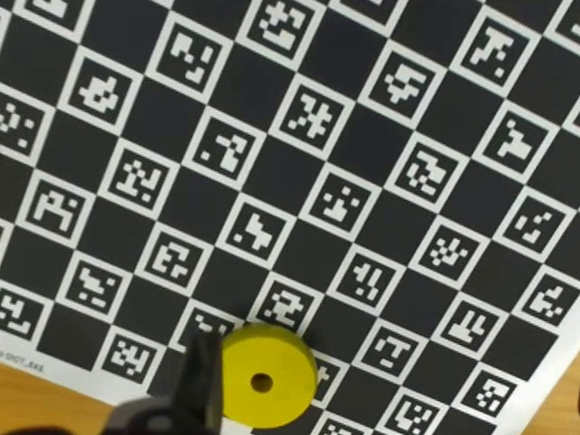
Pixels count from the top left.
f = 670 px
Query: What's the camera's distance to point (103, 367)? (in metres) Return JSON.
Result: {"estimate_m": 0.227}
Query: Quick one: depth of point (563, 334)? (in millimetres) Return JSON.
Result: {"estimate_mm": 230}
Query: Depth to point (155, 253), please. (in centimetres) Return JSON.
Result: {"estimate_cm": 21.6}
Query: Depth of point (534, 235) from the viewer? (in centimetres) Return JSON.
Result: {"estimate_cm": 21.9}
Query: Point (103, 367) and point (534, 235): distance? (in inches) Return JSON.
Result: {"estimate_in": 5.9}
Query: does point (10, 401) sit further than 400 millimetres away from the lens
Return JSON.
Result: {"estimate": false}
